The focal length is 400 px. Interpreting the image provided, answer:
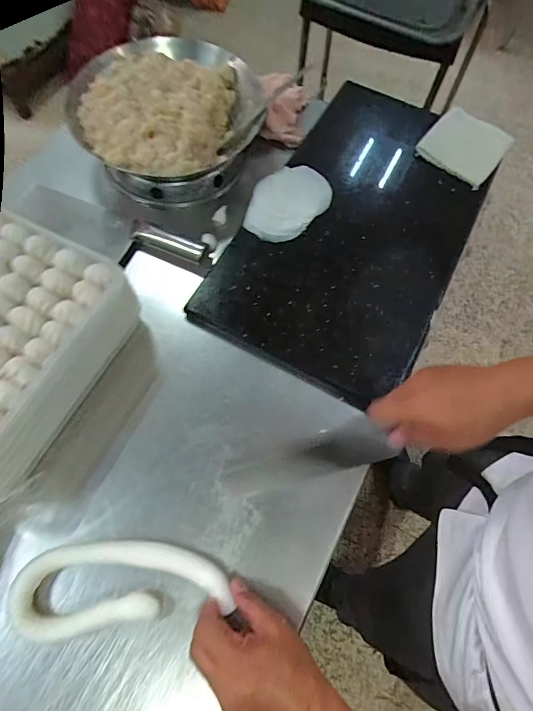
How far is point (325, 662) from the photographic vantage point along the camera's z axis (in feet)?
3.68

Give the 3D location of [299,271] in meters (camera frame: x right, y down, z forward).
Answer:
(0.048, -0.121, 0.582)

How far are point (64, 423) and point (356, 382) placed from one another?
1.217 ft

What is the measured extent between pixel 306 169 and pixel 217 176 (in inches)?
5.68

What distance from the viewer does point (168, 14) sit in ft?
6.54

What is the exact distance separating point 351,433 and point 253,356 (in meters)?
0.16

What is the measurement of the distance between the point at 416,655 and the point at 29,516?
497 millimetres

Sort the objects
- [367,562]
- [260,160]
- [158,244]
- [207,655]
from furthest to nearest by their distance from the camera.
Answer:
[367,562]
[260,160]
[158,244]
[207,655]

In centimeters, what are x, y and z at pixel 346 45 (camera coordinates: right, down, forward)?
(26.3, -101.7, 132.5)

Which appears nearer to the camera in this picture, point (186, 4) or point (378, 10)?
point (378, 10)

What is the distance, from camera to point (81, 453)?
0.52 metres

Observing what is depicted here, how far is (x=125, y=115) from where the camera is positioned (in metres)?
0.59

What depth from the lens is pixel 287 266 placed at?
1.924ft

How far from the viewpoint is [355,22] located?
1.00 m

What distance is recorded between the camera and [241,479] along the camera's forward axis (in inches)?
19.37

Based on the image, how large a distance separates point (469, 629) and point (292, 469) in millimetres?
243

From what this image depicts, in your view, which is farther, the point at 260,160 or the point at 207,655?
the point at 260,160

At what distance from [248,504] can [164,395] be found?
17.7 centimetres

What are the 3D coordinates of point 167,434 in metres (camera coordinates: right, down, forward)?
(-0.124, 0.099, 0.509)

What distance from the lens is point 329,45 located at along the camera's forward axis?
1323 mm

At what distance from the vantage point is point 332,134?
2.456 feet

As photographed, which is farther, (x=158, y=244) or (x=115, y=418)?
(x=158, y=244)

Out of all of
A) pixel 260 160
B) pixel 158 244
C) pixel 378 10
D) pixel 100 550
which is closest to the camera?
pixel 100 550
